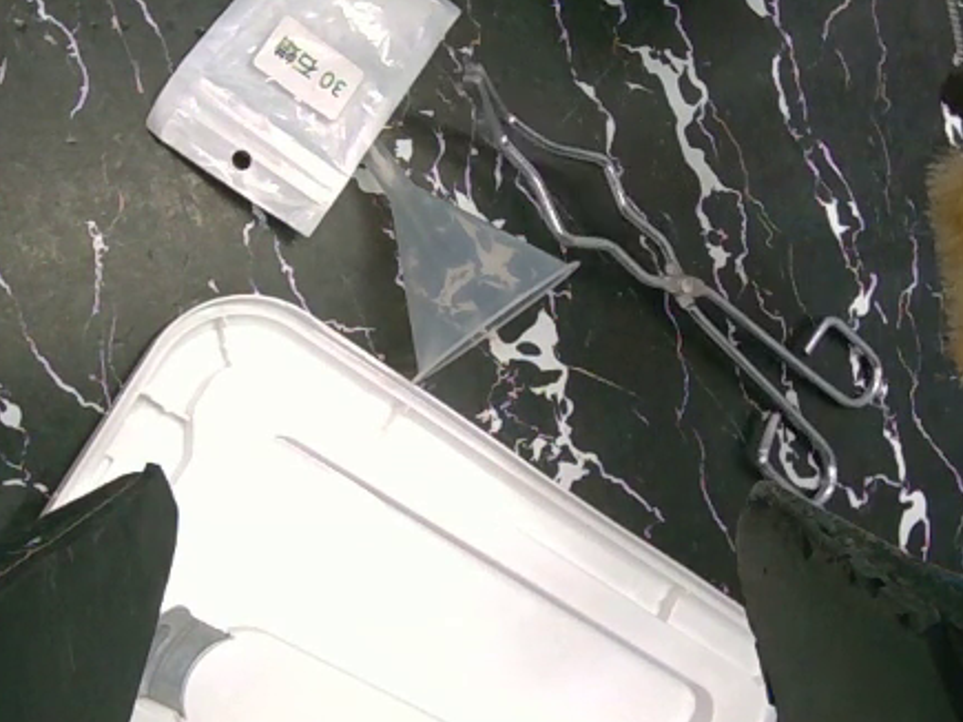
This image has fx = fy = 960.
Q1. If each object's y is its pixel distance from the top edge of the image, which is nearer zero, the funnel or the white packet at (275, 105)?
A1. the white packet

Q2. If the white packet at (275, 105) were pushed a little toward the right edge of the frame, would it get farther from the centre?
A2. no

Q3. From the camera's view, the space between the white packet at (275, 105) and the funnel lies on which side of the white packet at (275, 105), left or right?
A3. right

Q4. If the photo were read like a map with north at the top, which of the funnel or the white lid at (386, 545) would be further south?
A4. the white lid

